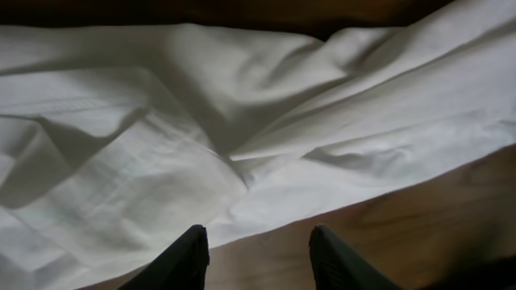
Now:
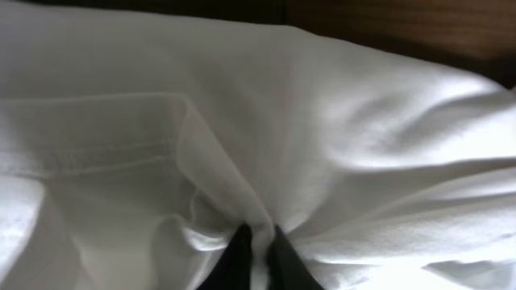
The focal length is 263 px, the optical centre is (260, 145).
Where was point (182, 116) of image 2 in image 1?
[134, 84]
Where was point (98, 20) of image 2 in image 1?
[75, 35]
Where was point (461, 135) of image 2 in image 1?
[304, 71]
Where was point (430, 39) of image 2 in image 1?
[272, 19]
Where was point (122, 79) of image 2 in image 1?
[94, 67]
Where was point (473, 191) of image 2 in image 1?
[324, 105]
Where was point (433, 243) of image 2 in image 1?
[306, 140]
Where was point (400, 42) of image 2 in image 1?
[254, 23]
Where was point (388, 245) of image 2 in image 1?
[277, 145]
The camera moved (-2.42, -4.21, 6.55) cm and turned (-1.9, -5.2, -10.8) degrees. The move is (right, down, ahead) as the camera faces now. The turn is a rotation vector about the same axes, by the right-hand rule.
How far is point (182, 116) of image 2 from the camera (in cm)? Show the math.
In image 1: (134, 84)
Lens distortion: small
Corrected for the turn = (134, 84) rotated by (1.9, 5.2, 10.8) degrees = (175, 57)
Disparity in y = 57 - 116 = -59 px
Pixels from centre = 57 - 145 = -88 px
Depth = (focal length * move down - pixels from centre * move ahead) / disparity = (263 * (-4.21) - (-88) * 6.55) / (-59) = (-1107.23 - (-576.4)) / (-59) = -530.83 / (-59) = 9.0 cm
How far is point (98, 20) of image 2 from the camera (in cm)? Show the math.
In image 1: (75, 35)
Lens distortion: small
Corrected for the turn = (75, 35) rotated by (1.9, 5.2, 10.8) degrees = (129, 1)
Disparity in x = 129 - 98 = 31 px
Pixels from centre = 129 - 260 = -131 px
Depth = (focal length * move right - pixels from centre * move ahead) / disparity = (263 * (-2.42) - (-131) * 6.55) / 31 = (-636.46 - (-858.05)) / 31 = 221.59 / 31 = 7.1 cm
